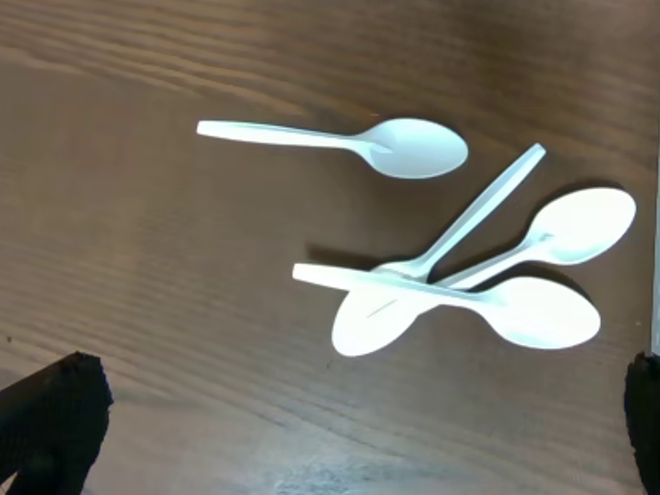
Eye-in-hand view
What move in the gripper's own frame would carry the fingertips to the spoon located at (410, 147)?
Right: 3.1 centimeters, down: 5.1 centimeters and forward: 23.8 centimeters.

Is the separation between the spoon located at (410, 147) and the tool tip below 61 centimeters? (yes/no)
Yes.

